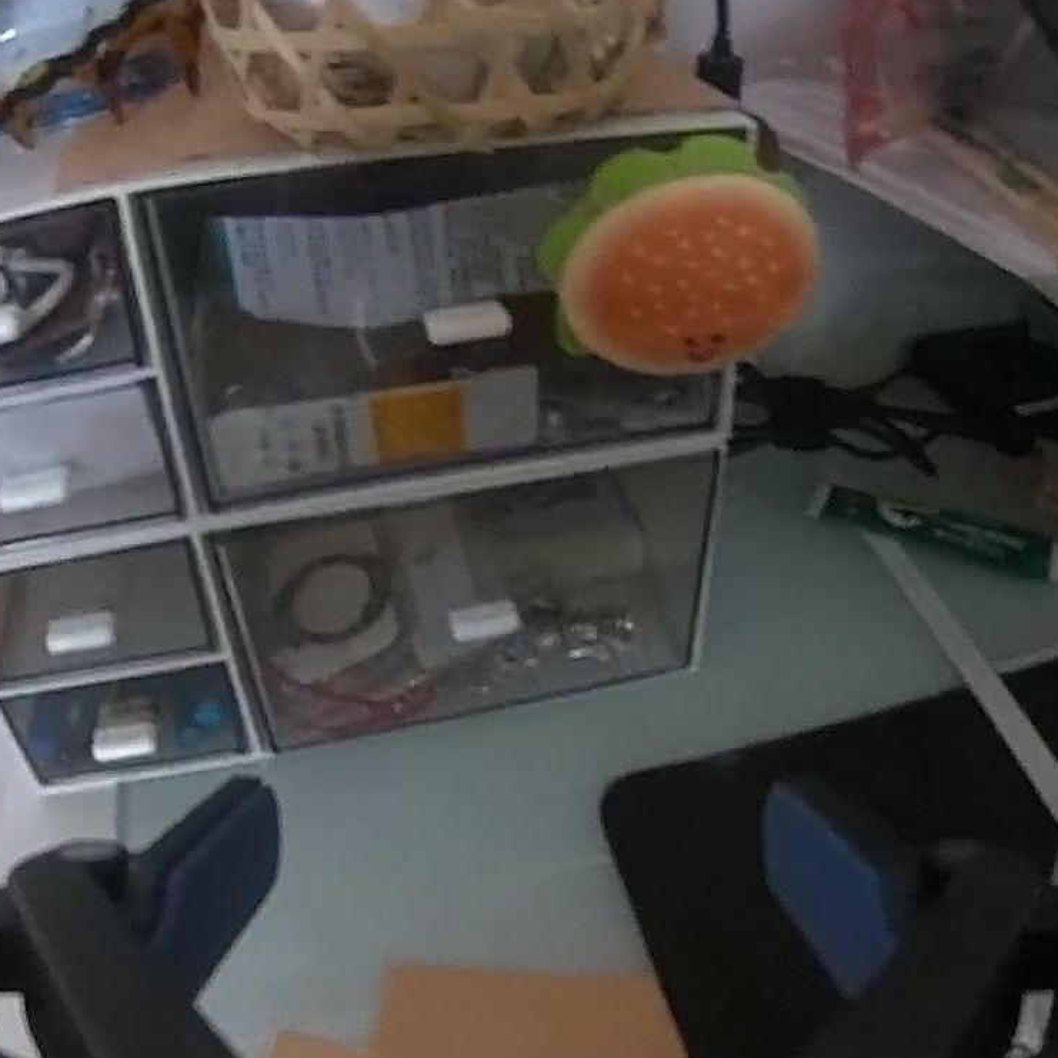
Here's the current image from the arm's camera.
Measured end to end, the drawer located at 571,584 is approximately 13 centimeters.
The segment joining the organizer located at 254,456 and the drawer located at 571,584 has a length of 10 centimeters.
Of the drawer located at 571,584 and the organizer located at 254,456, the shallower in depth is the organizer.
